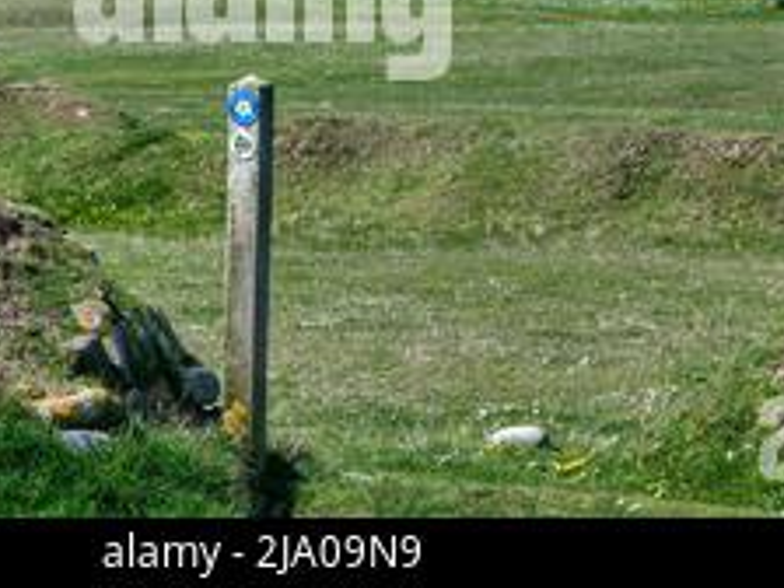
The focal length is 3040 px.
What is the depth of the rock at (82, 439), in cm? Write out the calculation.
Opposite edges: (56, 437), (111, 437)
Actual size: about 33.7 cm
Size in pixels = 111 - 56 = 55 px
Distance = focal length * actual size / size in pixels = 3040 * 33.7 / 55 = 1862.7 cm
